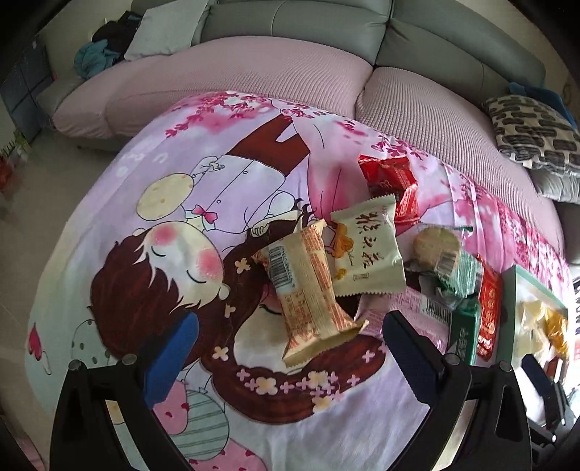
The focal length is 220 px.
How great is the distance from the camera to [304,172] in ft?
0.75

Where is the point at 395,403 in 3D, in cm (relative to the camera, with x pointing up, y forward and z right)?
(-13.5, 14.4, 9.3)

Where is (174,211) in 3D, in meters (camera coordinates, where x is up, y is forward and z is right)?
(0.037, 0.195, -0.112)

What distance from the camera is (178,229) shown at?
0.620 ft

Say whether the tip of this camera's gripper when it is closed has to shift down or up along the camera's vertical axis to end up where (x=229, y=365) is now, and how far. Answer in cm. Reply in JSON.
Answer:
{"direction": "down", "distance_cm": 5.8}

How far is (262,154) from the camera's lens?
234mm

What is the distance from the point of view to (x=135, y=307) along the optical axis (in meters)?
0.16

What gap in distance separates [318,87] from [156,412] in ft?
1.81

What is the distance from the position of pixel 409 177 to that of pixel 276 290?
0.522 ft

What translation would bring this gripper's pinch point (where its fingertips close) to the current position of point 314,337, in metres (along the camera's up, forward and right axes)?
(-0.024, 0.010, 0.017)

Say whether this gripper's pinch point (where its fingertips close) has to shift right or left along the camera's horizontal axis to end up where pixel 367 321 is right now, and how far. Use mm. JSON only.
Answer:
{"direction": "right", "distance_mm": 53}

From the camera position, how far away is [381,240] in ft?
0.57

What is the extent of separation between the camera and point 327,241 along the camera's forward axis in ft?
0.68

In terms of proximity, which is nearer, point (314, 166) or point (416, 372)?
point (416, 372)

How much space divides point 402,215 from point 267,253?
137 millimetres

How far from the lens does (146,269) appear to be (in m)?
0.17

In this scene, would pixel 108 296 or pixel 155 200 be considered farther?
pixel 155 200

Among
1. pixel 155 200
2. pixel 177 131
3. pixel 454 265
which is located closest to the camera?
pixel 454 265

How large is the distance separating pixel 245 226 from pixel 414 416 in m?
0.24

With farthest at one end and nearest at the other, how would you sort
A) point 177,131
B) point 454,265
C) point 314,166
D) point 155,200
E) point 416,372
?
point 177,131 → point 314,166 → point 155,200 → point 454,265 → point 416,372

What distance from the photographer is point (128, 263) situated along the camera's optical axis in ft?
0.56

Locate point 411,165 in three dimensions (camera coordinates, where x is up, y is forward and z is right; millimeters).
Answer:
(116, 258, 169)

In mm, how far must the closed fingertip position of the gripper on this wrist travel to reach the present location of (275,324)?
50

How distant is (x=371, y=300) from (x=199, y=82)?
542mm

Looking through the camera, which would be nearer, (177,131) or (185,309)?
(185,309)

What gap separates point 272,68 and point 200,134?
31.0cm

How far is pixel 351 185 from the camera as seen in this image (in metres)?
0.23
